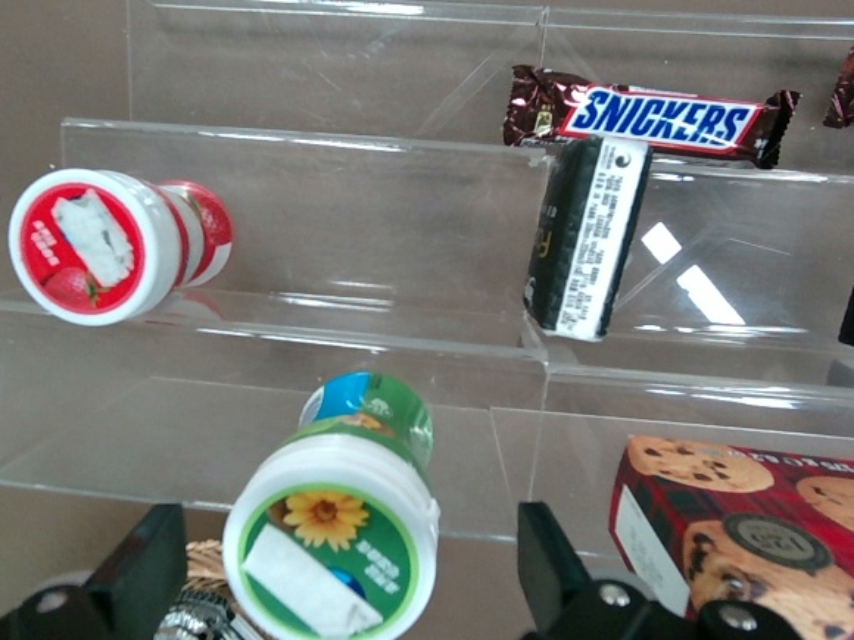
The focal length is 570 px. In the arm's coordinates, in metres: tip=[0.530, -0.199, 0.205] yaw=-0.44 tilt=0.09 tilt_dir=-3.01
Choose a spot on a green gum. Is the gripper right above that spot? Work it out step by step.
Green gum: at (337, 558)
Going straight down, the gripper lands at: (354, 510)
Offset right in the picture ~ -0.001 m
Offset up in the picture ~ -0.004 m
Picture right, in the arm's axes = (cos(yaw), sin(yaw)) = (cos(-0.44), sin(-0.44)) = (0.905, -0.426)
Picture up, in the arm's axes = (-sin(yaw), cos(yaw)) = (0.426, 0.905)
Move = offset right * picture right + offset up * picture up = -0.001 * (0.905, -0.426) + (-0.004) * (0.426, 0.905) = (-0.003, -0.003) m
Target = tip + move = (0.530, -0.199) + (-0.003, -0.003) = (0.527, -0.202) m
Distance to move = sqrt((-0.003)**2 + (-0.003)**2) = 0.004 m
Lined up (within 0.02 m)? 0.004 < 0.02, so yes
